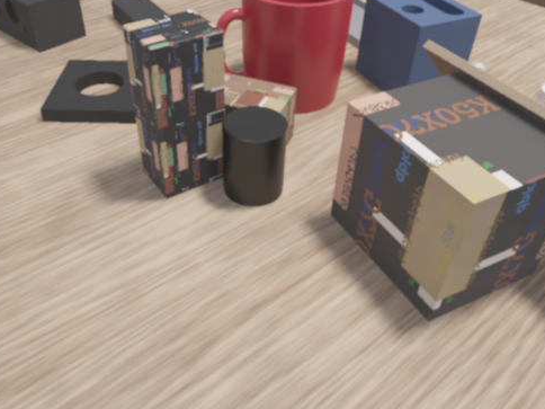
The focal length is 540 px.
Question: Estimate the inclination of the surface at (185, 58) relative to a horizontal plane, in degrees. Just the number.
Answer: 90

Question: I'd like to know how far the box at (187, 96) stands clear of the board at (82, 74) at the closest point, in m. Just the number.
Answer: 0.061

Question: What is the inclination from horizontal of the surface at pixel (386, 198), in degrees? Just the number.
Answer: 90

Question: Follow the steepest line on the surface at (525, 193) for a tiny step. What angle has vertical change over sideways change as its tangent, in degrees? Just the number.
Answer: 90

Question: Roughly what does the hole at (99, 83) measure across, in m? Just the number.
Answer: 0.046

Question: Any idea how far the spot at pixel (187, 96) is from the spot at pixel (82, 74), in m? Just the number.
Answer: 0.205

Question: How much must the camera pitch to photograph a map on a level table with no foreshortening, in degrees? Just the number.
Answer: 49

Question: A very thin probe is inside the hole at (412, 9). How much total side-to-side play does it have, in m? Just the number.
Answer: 0.020

